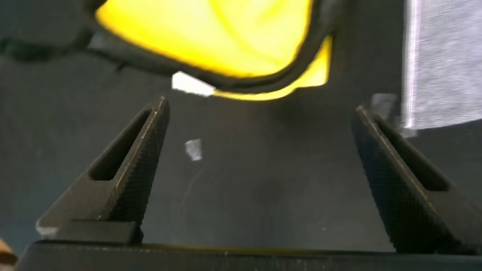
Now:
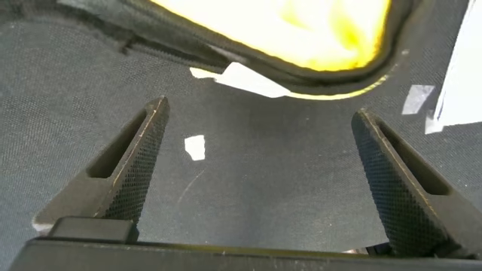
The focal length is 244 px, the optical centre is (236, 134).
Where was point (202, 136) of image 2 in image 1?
[200, 140]
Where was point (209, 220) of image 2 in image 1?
[209, 216]
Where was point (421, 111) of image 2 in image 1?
[390, 117]
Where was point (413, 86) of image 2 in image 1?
[375, 95]
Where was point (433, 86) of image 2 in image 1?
[395, 94]
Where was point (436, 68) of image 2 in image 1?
[394, 81]
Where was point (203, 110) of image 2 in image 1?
[198, 119]
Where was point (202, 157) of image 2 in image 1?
[202, 158]
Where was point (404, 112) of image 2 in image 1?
hidden
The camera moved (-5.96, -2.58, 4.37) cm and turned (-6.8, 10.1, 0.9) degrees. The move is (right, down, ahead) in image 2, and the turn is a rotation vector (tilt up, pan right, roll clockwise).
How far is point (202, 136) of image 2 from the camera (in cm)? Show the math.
Same point in image 1: (200, 140)
Lens distortion: small
Corrected for the turn = (200, 140) rotated by (6.8, -10.1, -0.9) degrees = (154, 111)
Disparity in x = 154 - 202 = -48 px
Pixels from centre = 154 - 236 = -82 px
Depth = (focal length · move right - pixels from centre · move ahead) / disparity = (244 · (-5.96) - (-82) · 4.37) / (-48) = (-1454.24 - (-358.34)) / (-48) = -1095.9 / (-48) = 22.8 cm
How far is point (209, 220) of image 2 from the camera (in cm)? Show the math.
Same point in image 1: (209, 216)
Lens distortion: small
Corrected for the turn = (209, 216) rotated by (6.8, -10.1, -0.9) degrees = (167, 188)
Disparity in x = 167 - 209 = -42 px
Pixels from centre = 167 - 236 = -69 px
Depth = (focal length · move right - pixels from centre · move ahead) / disparity = (244 · (-5.96) - (-69) · 4.37) / (-42) = (-1454.24 - (-301.53)) / (-42) = -1152.71 / (-42) = 27.4 cm
